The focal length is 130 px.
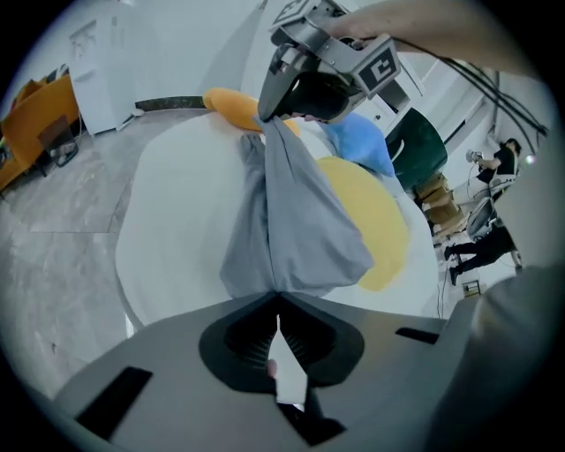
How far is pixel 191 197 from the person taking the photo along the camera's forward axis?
14.3 centimetres

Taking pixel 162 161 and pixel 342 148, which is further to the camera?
pixel 342 148

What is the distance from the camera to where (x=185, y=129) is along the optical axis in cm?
19.3

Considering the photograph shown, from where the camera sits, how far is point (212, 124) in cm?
23.2

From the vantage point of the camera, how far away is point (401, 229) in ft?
0.898

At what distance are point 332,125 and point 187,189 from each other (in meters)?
0.465

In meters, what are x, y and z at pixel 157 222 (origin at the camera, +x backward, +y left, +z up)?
(-0.113, 0.131, 0.005)

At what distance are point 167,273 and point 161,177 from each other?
12.7 centimetres

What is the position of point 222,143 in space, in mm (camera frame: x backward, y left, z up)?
(-215, 109, 160)

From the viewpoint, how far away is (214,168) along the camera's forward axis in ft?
0.585

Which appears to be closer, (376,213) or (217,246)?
(217,246)

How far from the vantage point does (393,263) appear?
0.717 feet

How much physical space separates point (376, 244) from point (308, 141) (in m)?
0.374

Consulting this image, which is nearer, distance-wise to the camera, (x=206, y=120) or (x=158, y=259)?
(x=158, y=259)

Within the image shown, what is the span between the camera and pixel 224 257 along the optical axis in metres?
0.130

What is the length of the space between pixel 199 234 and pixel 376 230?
0.978 ft

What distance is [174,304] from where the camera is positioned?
0.300 feet

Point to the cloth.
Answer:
(290, 220)
